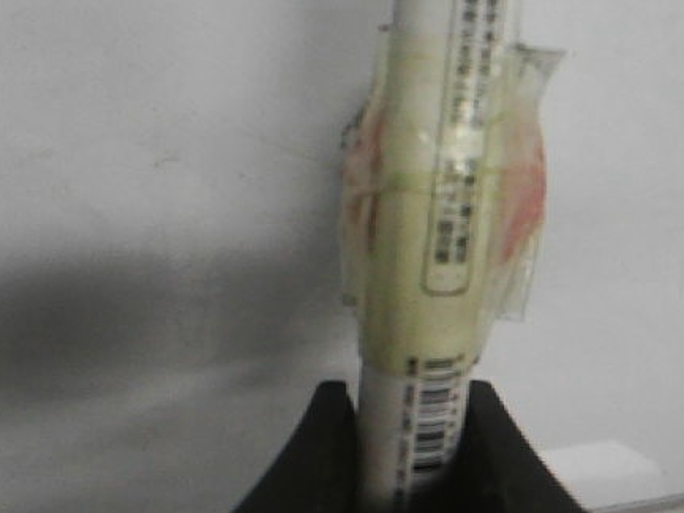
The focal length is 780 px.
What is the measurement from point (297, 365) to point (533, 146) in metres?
0.087

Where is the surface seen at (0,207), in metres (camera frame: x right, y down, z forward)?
(-0.061, -0.009, 0.146)

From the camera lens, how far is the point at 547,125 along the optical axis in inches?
5.54

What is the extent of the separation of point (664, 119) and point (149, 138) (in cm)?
9.5

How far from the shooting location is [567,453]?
180mm

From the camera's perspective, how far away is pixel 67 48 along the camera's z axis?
0.437 ft

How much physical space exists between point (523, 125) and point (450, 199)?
14mm

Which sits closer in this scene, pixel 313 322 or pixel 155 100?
pixel 155 100

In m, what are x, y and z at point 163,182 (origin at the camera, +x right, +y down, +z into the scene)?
(-0.032, -0.014, 0.145)

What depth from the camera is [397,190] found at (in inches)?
3.28

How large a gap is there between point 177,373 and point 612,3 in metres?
0.110

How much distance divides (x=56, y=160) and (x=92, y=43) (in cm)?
2.2

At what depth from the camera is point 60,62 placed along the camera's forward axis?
134mm

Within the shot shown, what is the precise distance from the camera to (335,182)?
146 millimetres

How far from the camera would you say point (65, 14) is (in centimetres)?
13.1

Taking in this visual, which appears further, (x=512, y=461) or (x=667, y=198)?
(x=667, y=198)

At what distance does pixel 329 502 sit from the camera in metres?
0.083

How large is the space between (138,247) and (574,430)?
0.104 m

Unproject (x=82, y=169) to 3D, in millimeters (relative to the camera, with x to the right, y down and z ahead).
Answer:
(-46, -16, 143)

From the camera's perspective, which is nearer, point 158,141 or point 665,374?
point 158,141

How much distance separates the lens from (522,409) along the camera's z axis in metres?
0.173

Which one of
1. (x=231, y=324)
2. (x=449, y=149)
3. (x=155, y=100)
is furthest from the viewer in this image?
(x=231, y=324)

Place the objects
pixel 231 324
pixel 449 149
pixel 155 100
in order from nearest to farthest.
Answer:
pixel 449 149 → pixel 155 100 → pixel 231 324
